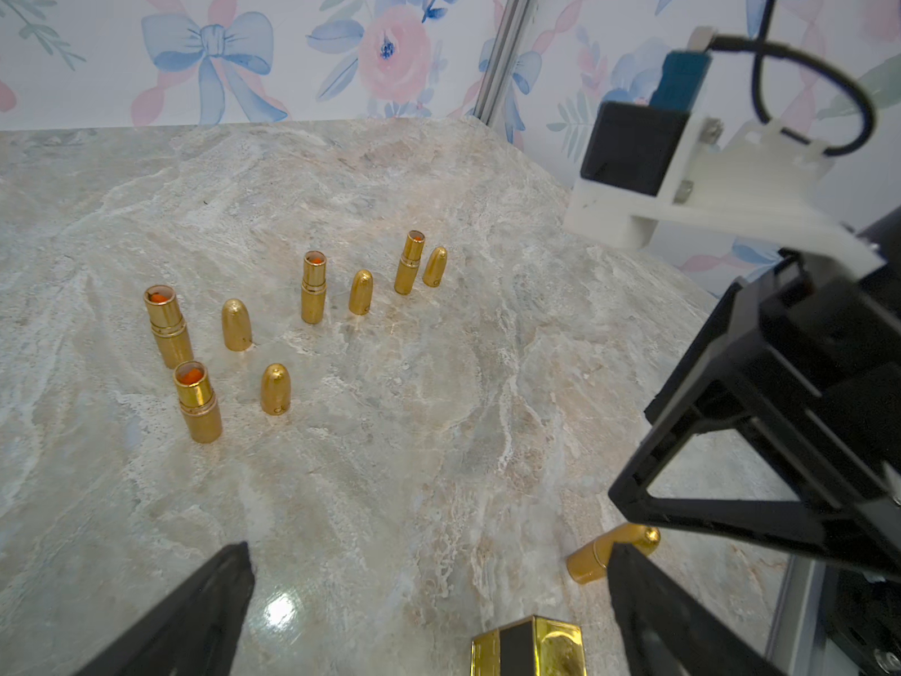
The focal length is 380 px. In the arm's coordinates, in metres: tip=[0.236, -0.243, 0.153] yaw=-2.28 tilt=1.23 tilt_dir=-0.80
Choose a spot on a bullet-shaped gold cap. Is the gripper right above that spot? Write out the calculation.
Bullet-shaped gold cap: at (233, 313)
Spot straight below the gripper: (359, 642)
Error right in the picture ≈ -0.115 m
Error up in the picture ≈ 0.168 m
Picture right, in the arm's axes = (cos(yaw), sin(yaw)) = (cos(-2.28), sin(-2.28)) = (-0.651, -0.759)
Picture up, in the arm's axes = (-sin(yaw), cos(yaw)) = (0.759, -0.651)
Move = error right * picture right + error up * picture up = -0.115 * (-0.651, -0.759) + 0.168 * (0.759, -0.651) = (0.202, -0.022) m
Goal = tip + move = (0.236, -0.243) + (0.202, -0.022) = (0.438, -0.265) m
Length of the move = sqrt(0.202^2 + (-0.022)^2) = 0.203 m
Lined up (within 0.02 m)? 0.203 >= 0.02, so no
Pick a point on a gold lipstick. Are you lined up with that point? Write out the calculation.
Gold lipstick: at (413, 245)
Spot straight below the gripper: (359, 642)
Error right in the picture ≈ 0.008 m
Error up in the picture ≈ 0.267 m
Picture right, in the arm's axes = (cos(yaw), sin(yaw)) = (cos(-2.28), sin(-2.28)) = (-0.651, -0.759)
Picture up, in the arm's axes = (-sin(yaw), cos(yaw)) = (0.759, -0.651)
Move = error right * picture right + error up * picture up = 0.008 * (-0.651, -0.759) + 0.267 * (0.759, -0.651) = (0.197, -0.180) m
Goal = tip + move = (0.236, -0.243) + (0.197, -0.180) = (0.433, -0.423) m
Length of the move = sqrt(0.197^2 + (-0.180)^2) = 0.267 m
Lined up (within 0.02 m)? 0.267 >= 0.02, so no
